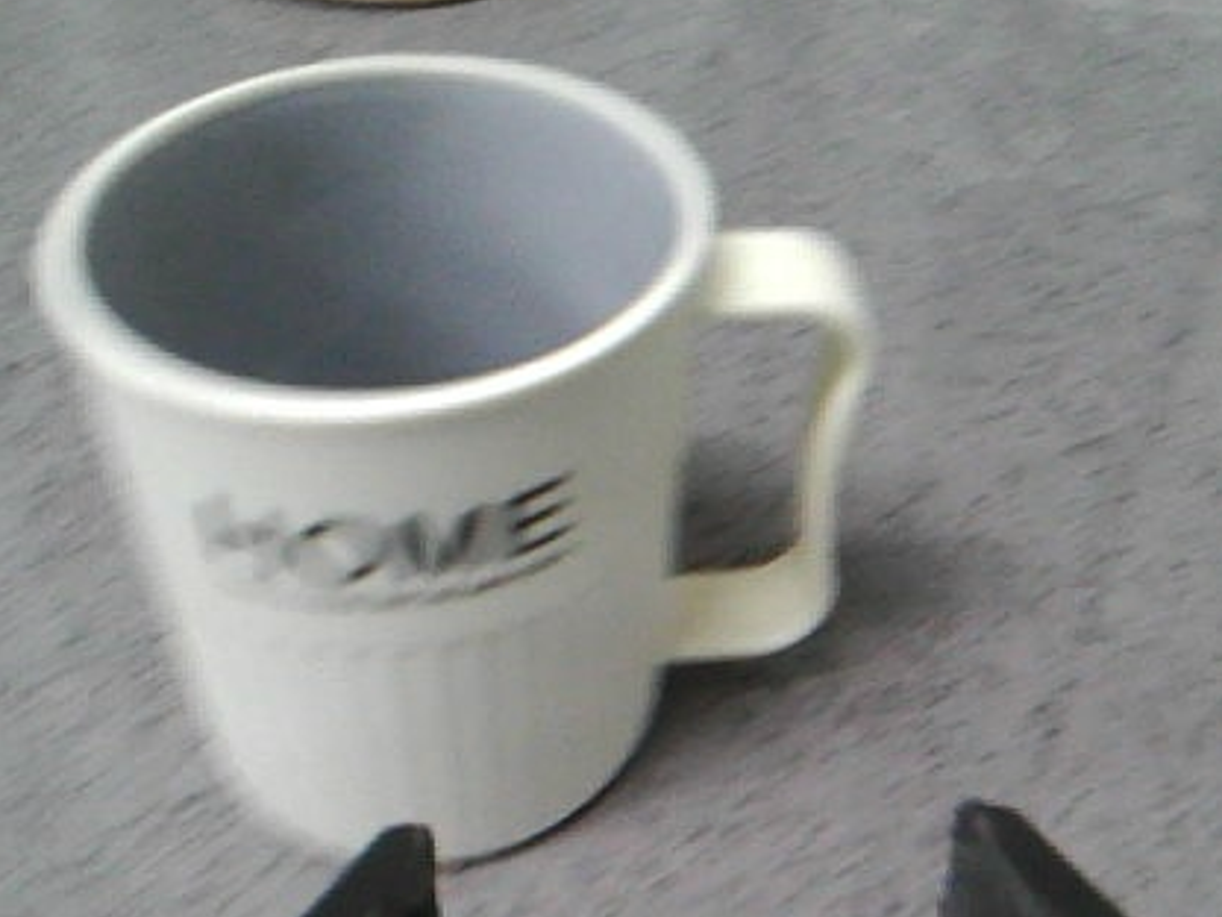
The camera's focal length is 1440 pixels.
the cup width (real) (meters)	0.103
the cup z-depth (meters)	0.235
